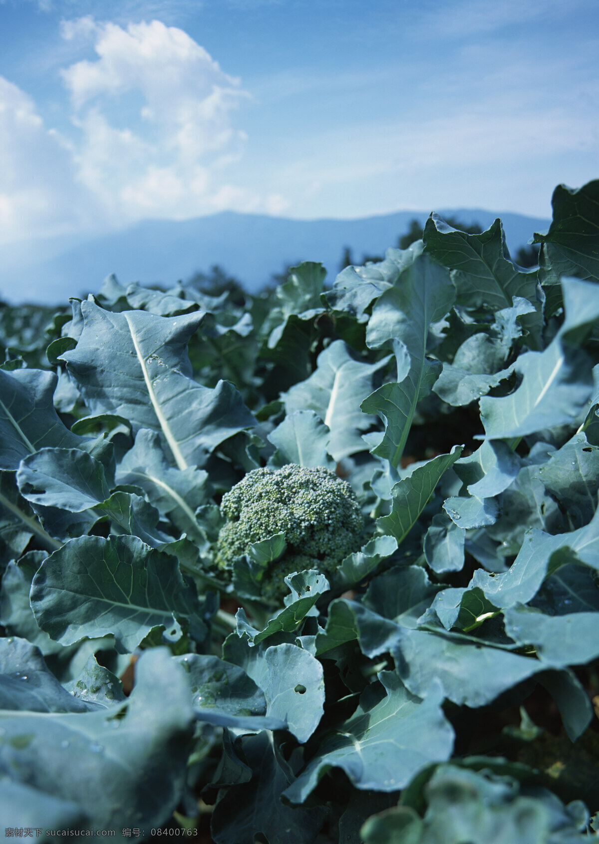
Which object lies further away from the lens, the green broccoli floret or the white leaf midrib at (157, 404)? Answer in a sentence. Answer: The white leaf midrib sits farther back.
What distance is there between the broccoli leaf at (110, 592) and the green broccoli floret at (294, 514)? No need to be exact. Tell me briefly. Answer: Estimated: 19cm.
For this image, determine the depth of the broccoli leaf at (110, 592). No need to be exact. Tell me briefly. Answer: Estimated at 63cm.
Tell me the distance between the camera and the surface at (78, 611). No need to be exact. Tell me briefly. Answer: 62cm or so.
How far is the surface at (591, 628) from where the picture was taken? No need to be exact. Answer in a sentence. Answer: I'd say 46cm.
